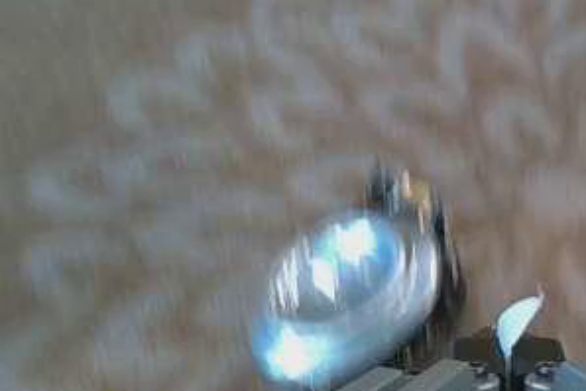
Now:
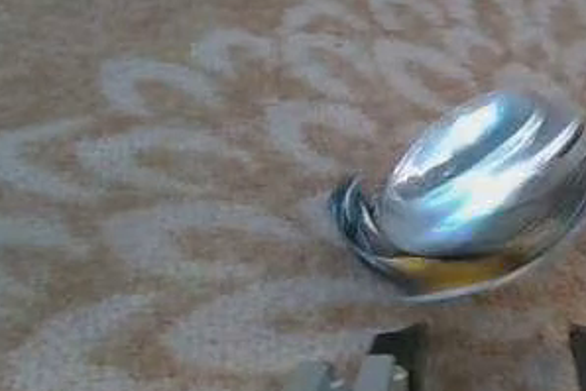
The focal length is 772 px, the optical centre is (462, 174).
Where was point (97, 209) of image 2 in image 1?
[125, 218]
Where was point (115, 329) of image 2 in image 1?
[157, 311]
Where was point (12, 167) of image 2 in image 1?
[54, 194]
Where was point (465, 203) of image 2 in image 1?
moved
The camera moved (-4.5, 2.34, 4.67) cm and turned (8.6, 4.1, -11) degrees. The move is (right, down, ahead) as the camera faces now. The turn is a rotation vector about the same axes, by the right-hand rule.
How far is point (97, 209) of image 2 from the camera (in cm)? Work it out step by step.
Same point in image 1: (125, 218)
Lens distortion: small
With the camera's turn undone = (125, 218) rotated by (-8.6, -4.1, 11) degrees = (38, 265)
Shift in x = 38 - 97 = -59 px
Pixels from centre = 38 - 462 = -424 px
Depth = (focal length × move right - pixels from centre × move ahead) / shift = (772 × (-4.5) - (-424) × 4.67) / (-59) = (-3474 - (-1980.08)) / (-59) = -1493.92 / (-59) = 25.3 cm
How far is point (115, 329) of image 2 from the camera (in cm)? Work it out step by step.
Same point in image 1: (157, 311)
Lens distortion: small
With the camera's turn undone = (157, 311) rotated by (-8.6, -4.1, 11) degrees = (46, 369)
Shift in x = 46 - 115 = -69 px
Pixels from centre = 46 - 462 = -416 px
Depth = (focal length × move right - pixels from centre × move ahead) / shift = (772 × (-4.5) - (-416) × 4.67) / (-69) = (-3474 - (-1942.72)) / (-69) = -1531.28 / (-69) = 22.2 cm
